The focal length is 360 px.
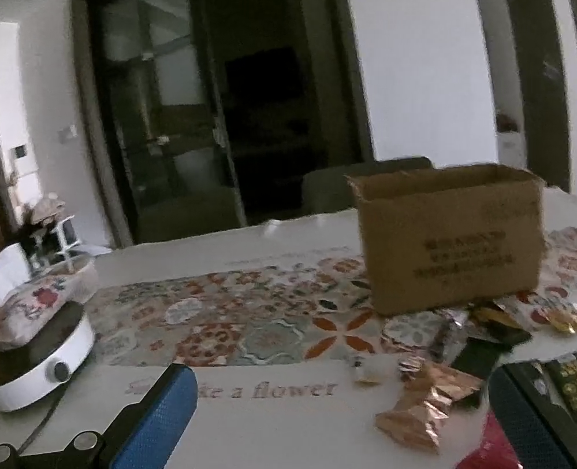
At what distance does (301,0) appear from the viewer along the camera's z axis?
5.050 ft

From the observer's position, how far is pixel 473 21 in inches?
49.77

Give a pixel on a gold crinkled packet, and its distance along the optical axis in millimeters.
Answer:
(425, 407), 235 millimeters

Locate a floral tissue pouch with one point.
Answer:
(30, 301)

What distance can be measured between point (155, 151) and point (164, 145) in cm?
7.2

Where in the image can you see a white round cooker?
(41, 370)

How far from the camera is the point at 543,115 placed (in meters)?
2.56

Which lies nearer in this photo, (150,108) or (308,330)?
(308,330)

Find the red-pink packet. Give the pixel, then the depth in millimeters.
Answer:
(492,462), 182 millimeters

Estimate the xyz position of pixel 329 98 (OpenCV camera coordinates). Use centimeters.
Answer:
(18.5, -67.9, 166.9)

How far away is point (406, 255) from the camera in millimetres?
387

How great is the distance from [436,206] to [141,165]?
6.277ft

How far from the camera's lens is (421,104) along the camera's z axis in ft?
4.76

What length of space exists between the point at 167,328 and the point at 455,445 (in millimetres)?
443

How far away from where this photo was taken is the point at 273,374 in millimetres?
372

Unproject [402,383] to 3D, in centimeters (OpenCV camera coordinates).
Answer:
(10.8, 14.3, 30.8)

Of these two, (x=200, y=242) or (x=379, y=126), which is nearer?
(x=200, y=242)

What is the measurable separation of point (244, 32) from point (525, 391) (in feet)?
6.30

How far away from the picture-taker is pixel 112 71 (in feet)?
5.77

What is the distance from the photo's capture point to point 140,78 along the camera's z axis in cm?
175.4

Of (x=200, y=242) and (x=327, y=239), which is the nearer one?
(x=327, y=239)
